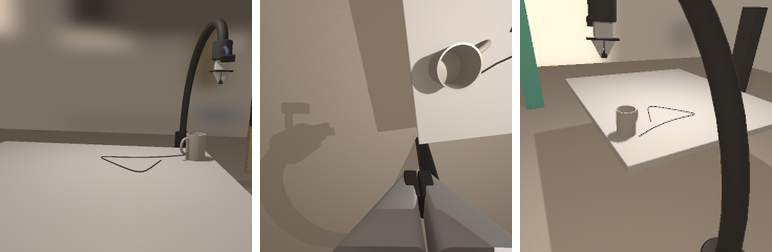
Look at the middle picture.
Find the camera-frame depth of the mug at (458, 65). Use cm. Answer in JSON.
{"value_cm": 32.0}
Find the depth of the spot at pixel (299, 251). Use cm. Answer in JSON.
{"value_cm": 181.5}
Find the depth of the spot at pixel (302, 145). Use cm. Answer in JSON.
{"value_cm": 127.4}
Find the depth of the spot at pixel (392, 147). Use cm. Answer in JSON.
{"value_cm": 118.9}
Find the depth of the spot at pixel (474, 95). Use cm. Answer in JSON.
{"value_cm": 34.2}
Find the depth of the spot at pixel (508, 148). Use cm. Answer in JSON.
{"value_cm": 107.7}
